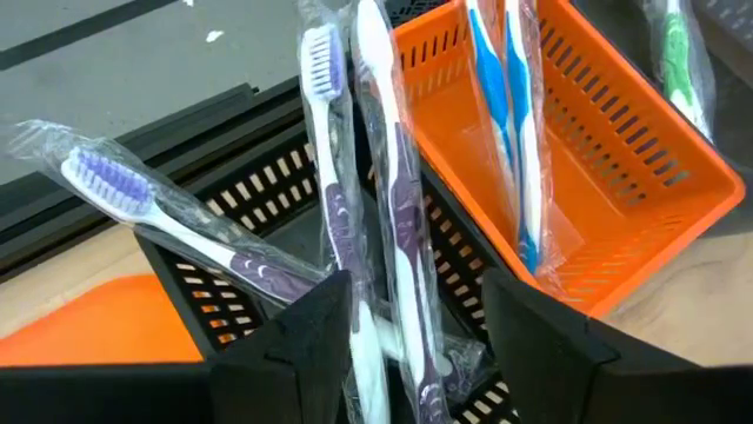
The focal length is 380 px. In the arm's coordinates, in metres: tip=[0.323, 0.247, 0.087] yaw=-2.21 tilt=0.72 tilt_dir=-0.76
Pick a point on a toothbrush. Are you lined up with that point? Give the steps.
Toothbrush: at (322, 59)
Spot straight below the gripper: (393, 304)
Error right in the picture ~ -0.032 m
Error up in the picture ~ 0.092 m
Picture right, in the arm's axes = (cos(yaw), sin(yaw)) = (cos(-2.21), sin(-2.21)) = (-0.597, -0.803)
Picture up, in the arm's axes = (-sin(yaw), cos(yaw)) = (0.803, -0.597)
Move = error right * picture right + error up * picture up = -0.032 * (-0.597, -0.803) + 0.092 * (0.803, -0.597) = (0.093, -0.029) m
Target = tip + move = (0.323, 0.247) + (0.093, -0.029) = (0.416, 0.218) m
Distance to move = sqrt(0.093**2 + (-0.029)**2) = 0.097 m
Lined up (within 0.02 m)? 0.097 >= 0.02, so no
